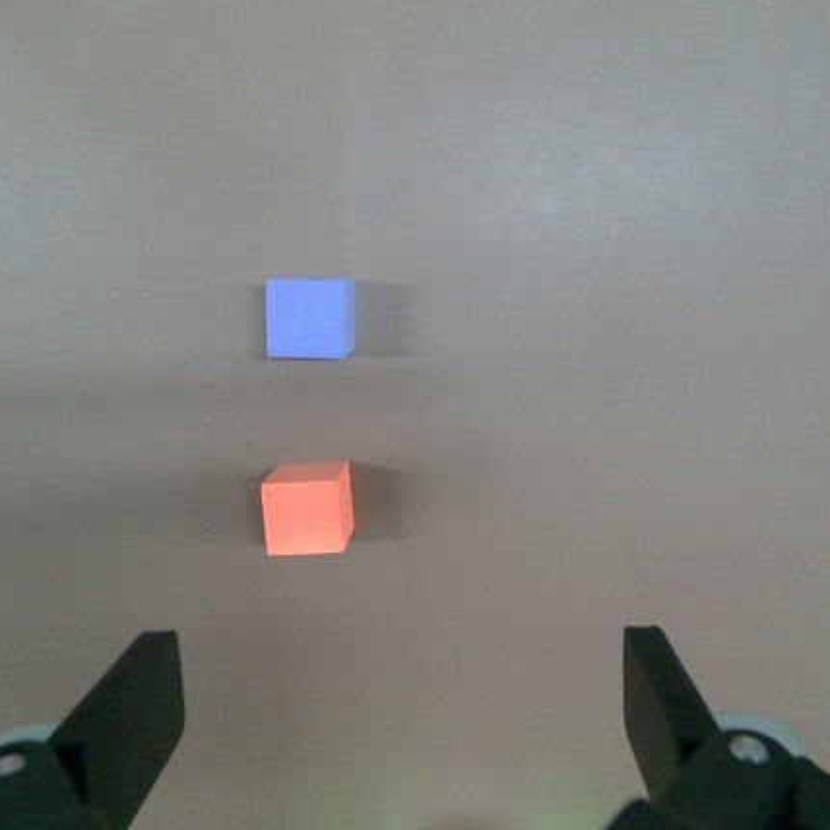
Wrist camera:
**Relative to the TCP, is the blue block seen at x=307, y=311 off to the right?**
No

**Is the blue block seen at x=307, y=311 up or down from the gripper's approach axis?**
Up

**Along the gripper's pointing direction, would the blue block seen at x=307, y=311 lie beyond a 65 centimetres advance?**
No

